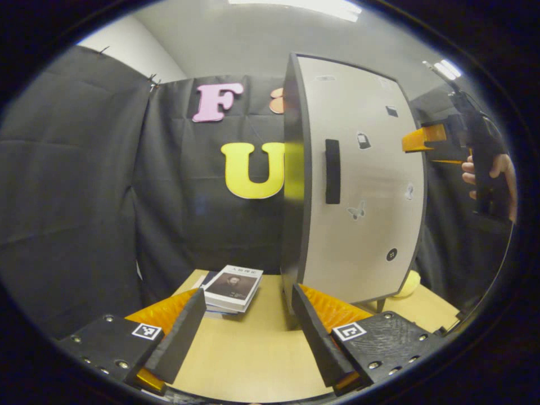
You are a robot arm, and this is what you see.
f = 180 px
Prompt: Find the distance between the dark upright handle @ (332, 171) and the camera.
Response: 36.5 centimetres

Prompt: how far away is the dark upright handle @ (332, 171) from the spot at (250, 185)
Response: 54.9 centimetres

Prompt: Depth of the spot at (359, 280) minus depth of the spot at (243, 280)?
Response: -21.3 centimetres

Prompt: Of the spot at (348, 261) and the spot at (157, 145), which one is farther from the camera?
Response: The spot at (157, 145)

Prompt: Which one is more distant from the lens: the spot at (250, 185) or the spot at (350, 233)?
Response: The spot at (250, 185)

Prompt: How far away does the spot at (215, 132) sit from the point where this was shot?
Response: 87.5 centimetres

